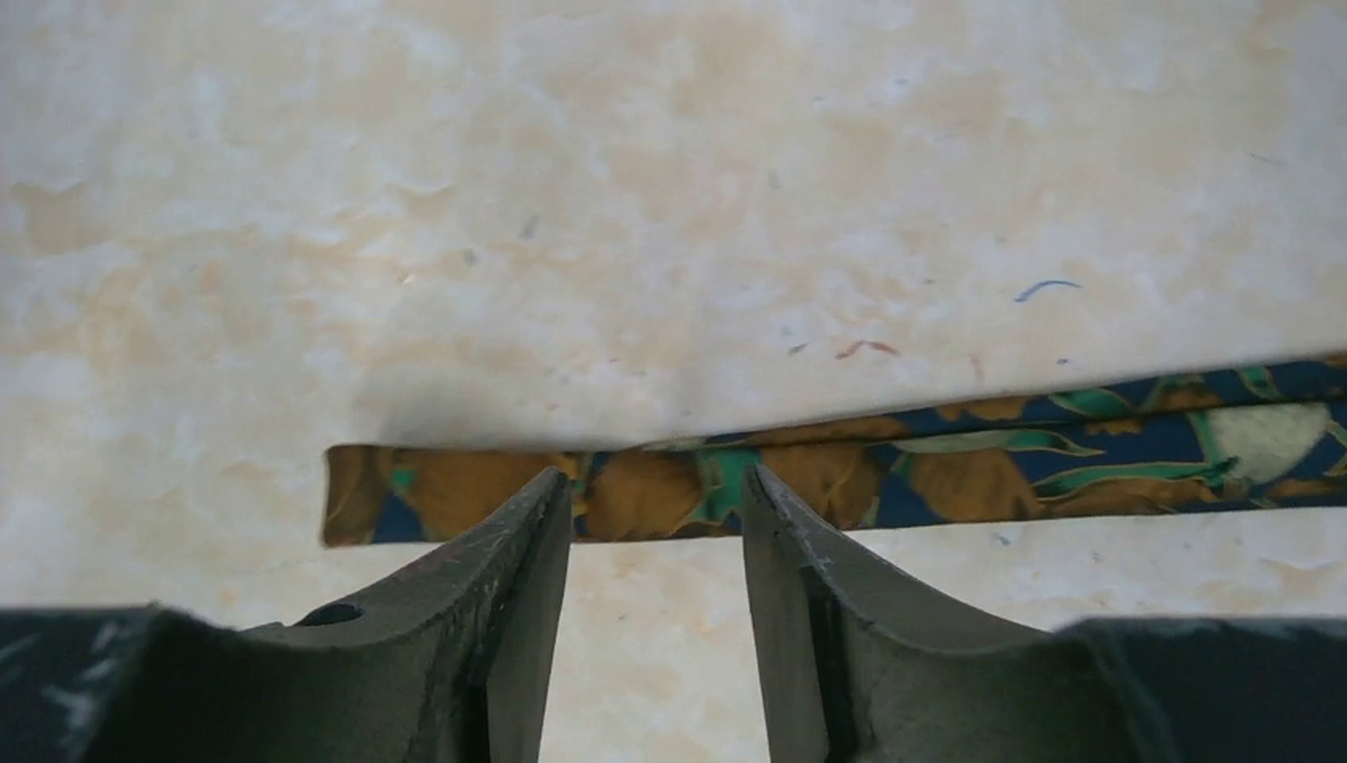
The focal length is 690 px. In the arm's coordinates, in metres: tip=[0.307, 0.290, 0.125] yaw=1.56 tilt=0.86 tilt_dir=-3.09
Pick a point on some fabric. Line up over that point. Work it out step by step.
Fabric: pixel (1219, 441)
Where the gripper would land: (681, 436)
Offset right in the picture ≈ 0.186 m
Offset up in the picture ≈ 0.002 m
Picture right, in the arm's axes = (cos(yaw), sin(yaw)) = (cos(1.56), sin(1.56)) = (0.011, 1.000)
Picture up, in the arm's axes = (-sin(yaw), cos(yaw)) = (-1.000, 0.011)
Move = offset right × picture right + offset up × picture up = 0.186 × (0.011, 1.000) + 0.002 × (-1.000, 0.011) = (0.000, 0.186) m
New position = tip + move = (0.307, 0.290) + (0.000, 0.186) = (0.307, 0.476) m
Distance to move = √(0.000² + 0.186²) = 0.186 m
Already lined up (within 0.02 m)? 0.186 ≥ 0.02, so no
